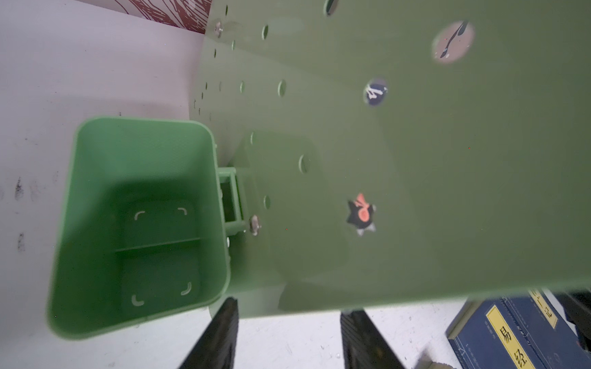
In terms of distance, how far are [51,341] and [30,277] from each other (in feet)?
0.133

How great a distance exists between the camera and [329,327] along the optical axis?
23.1cm

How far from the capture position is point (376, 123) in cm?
5.0

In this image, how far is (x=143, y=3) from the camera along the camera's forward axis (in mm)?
278

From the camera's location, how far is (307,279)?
2.89 inches

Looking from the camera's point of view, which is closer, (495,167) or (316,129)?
(495,167)

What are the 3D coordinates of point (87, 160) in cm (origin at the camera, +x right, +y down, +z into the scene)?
(-10.1, -1.1, 10.8)

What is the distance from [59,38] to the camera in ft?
0.708

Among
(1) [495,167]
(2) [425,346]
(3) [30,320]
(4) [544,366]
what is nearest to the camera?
(1) [495,167]

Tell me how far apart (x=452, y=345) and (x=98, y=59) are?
1.665 feet

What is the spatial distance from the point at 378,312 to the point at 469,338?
145 mm

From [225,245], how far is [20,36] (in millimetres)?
284

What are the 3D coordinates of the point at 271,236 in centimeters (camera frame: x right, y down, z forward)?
(-1.0, 1.9, 9.3)

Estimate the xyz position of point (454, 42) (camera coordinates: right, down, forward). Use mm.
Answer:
(26, -22, 38)

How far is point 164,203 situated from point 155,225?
1.9 cm

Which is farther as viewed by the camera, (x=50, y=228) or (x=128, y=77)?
(x=128, y=77)

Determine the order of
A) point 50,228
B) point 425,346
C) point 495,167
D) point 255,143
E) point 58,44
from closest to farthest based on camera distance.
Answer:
point 495,167
point 255,143
point 50,228
point 58,44
point 425,346

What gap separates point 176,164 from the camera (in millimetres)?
152

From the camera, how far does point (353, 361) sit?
84 millimetres

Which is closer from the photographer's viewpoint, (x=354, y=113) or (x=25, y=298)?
(x=354, y=113)

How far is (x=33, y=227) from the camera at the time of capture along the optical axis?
0.155 metres

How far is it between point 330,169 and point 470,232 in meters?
0.033

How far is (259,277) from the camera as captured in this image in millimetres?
104
